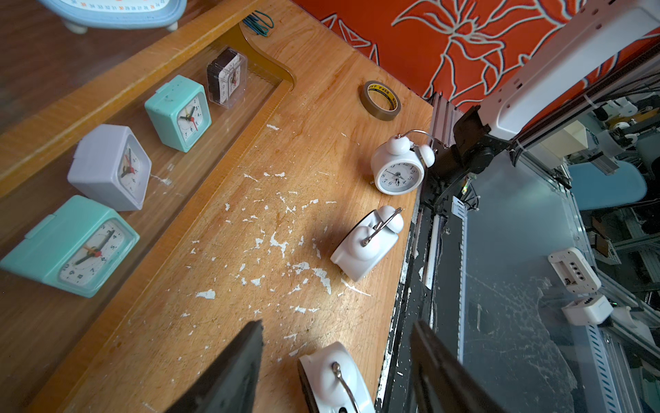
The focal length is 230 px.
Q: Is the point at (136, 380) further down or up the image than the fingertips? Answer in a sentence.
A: In the image, the point at (136, 380) appears further down.
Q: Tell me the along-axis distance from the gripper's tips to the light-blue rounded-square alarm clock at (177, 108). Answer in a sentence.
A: Moving straight along its axis, the tool tip reaches the level of the light-blue rounded-square alarm clock at (177, 108) after 201 mm.
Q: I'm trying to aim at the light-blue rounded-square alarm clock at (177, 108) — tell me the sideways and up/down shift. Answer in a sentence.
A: Before approaching the light-blue rounded-square alarm clock at (177, 108), the arm must first move 168 mm left and 58 mm up.
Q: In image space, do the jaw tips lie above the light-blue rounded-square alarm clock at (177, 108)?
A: No.
